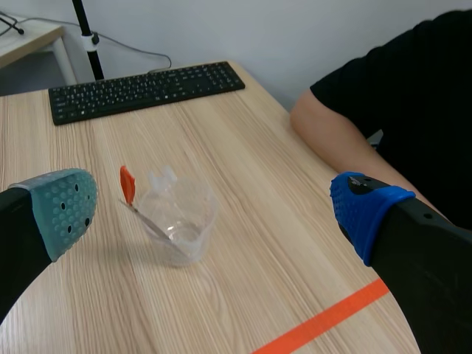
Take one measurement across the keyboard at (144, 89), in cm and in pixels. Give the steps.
Physical size: about 40.8 cm
Edge pixels: (51, 107), (235, 73)
Apparent size = sqrt((235 - 51)^2 + (107 - 73)^2) = 187 px
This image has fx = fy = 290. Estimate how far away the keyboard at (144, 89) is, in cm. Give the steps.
Depth = focal length * physical size / apparent size = 290 * 40.8 / 187 = 63.3 cm
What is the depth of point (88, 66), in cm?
91.0
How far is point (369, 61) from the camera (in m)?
0.49
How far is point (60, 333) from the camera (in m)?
0.32
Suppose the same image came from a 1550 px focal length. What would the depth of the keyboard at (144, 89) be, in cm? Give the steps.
Depth = focal length * physical size / apparent size = 1550 * 40.8 / 187 = 338.2 cm
